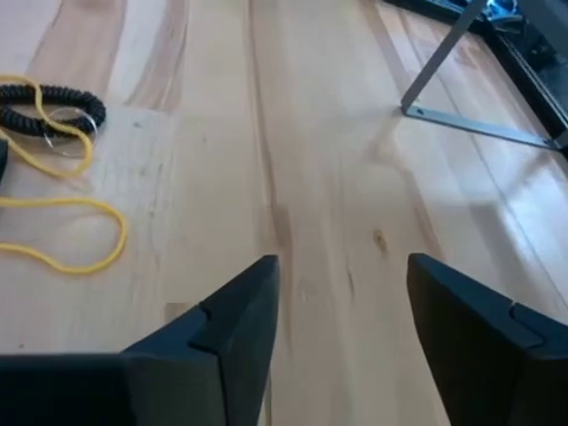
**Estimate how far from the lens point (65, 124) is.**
21.3 centimetres.

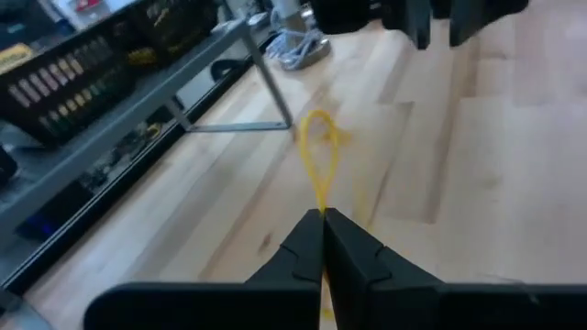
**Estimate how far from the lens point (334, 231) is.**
8.5 centimetres.

